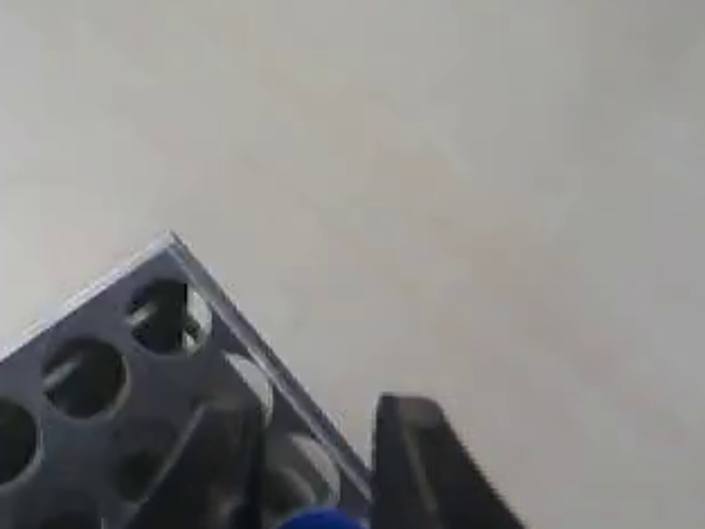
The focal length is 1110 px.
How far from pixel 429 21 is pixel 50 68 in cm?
14.7

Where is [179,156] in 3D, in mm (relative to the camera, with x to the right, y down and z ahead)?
(-62, -39, 394)

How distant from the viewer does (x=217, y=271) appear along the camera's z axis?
1.245 ft

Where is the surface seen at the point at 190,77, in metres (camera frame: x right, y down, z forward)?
(-0.060, -0.070, 0.407)

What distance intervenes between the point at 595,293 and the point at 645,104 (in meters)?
0.085

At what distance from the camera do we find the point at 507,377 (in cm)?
38.2

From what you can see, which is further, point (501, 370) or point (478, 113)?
point (478, 113)

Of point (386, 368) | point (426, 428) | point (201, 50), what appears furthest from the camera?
point (201, 50)

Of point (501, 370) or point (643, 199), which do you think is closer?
point (501, 370)

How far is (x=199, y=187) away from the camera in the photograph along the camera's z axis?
39.1 cm

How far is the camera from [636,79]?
0.437 meters

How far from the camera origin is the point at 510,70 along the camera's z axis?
430mm

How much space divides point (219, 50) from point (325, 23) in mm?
44

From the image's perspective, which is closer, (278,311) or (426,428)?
(426,428)

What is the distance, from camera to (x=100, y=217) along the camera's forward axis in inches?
14.96

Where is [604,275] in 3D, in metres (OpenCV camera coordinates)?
(0.090, 0.004, 0.402)

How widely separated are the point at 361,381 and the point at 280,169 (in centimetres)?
8.3

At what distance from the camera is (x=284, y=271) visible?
38.5 centimetres

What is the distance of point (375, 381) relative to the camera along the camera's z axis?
37.5 cm

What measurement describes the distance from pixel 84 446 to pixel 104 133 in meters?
0.155

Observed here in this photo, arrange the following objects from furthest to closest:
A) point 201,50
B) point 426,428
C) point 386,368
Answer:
point 201,50
point 386,368
point 426,428

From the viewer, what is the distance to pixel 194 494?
95 millimetres

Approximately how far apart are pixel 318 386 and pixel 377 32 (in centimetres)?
14.4
